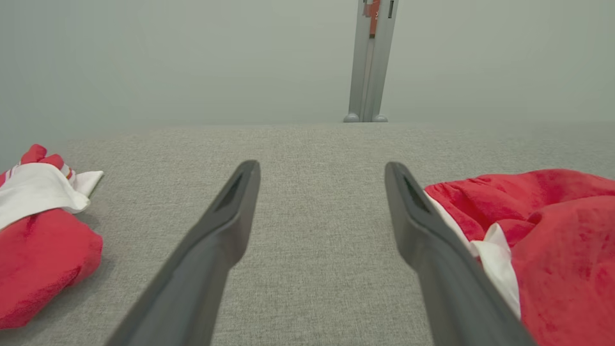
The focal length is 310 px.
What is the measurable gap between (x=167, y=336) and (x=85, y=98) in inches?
31.29

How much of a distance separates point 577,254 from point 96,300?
0.318 metres

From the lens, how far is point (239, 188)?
0.092 m

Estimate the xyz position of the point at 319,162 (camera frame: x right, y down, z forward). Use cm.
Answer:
(1.4, -1.3, 34.6)

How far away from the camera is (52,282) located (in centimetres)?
19.3

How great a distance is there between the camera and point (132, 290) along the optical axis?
0.218m

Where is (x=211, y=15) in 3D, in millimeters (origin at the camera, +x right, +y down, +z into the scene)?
(-191, -317, 606)

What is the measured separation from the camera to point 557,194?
257 millimetres

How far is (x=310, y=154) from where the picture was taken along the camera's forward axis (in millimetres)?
361

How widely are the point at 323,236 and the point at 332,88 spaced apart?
1.736ft

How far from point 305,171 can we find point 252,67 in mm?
431

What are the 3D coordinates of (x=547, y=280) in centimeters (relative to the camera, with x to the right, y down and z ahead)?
(14.4, 6.5, 18.4)

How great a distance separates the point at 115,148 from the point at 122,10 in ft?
1.226

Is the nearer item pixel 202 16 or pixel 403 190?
pixel 403 190

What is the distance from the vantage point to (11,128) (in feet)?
2.275

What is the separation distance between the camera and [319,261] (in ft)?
0.778

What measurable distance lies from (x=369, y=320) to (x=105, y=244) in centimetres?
21.0

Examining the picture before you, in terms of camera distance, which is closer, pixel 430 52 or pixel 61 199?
pixel 61 199

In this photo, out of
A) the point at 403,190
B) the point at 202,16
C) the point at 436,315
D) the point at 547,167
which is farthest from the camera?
the point at 202,16

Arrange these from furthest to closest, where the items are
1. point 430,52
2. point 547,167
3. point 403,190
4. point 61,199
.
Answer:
point 430,52
point 547,167
point 61,199
point 403,190

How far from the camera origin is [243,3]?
0.599m

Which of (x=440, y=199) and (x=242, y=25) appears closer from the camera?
(x=440, y=199)

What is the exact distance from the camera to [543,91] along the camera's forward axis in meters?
0.758
